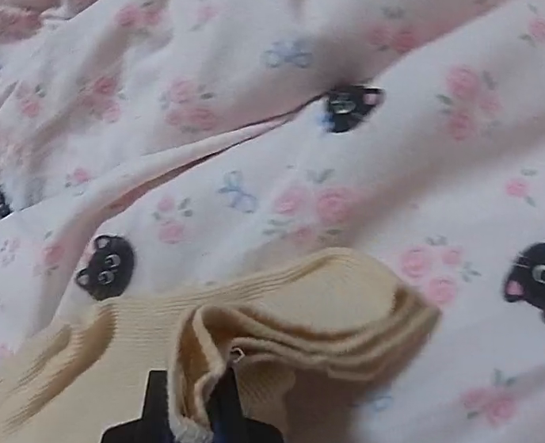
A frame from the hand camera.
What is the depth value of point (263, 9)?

From the lens, point (263, 9) is about 189 mm away.

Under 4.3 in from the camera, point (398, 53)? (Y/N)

N

